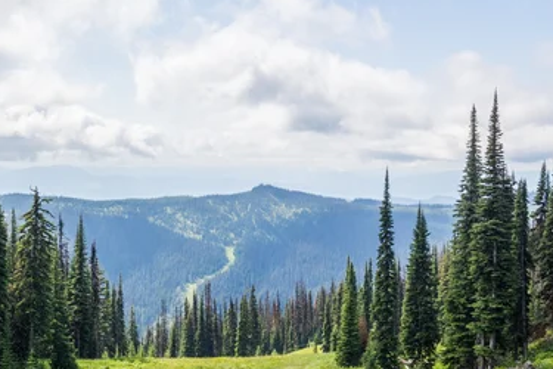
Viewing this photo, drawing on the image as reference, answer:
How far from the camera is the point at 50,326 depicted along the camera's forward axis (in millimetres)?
41471

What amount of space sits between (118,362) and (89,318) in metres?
10.1

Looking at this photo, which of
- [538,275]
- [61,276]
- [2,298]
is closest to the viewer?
[2,298]

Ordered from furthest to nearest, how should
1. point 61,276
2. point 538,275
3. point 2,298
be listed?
point 61,276 > point 538,275 > point 2,298

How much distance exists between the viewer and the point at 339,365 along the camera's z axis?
6241 centimetres

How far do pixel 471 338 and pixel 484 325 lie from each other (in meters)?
3.93

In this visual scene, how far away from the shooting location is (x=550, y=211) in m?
48.8

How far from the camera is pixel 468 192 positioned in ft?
148

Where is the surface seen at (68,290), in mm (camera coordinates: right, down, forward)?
(-26316, 13318, 63714)

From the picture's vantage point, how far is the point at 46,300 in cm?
4312

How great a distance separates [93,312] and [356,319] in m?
34.7

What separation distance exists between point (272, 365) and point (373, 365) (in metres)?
23.4

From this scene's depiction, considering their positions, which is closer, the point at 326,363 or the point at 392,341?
the point at 392,341

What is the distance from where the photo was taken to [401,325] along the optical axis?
52928 mm

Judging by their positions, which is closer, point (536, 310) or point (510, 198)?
point (510, 198)

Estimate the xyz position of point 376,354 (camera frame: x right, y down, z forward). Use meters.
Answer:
(9.39, 16.23, 51.66)

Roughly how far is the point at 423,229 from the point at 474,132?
14.6 meters

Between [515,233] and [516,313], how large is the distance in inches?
276

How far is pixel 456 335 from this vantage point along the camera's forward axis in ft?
140

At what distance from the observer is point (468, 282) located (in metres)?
42.8

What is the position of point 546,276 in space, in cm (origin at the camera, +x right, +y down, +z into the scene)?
(2385, 813, 4950)

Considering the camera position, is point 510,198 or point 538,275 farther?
point 538,275

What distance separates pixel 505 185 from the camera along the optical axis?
134 ft
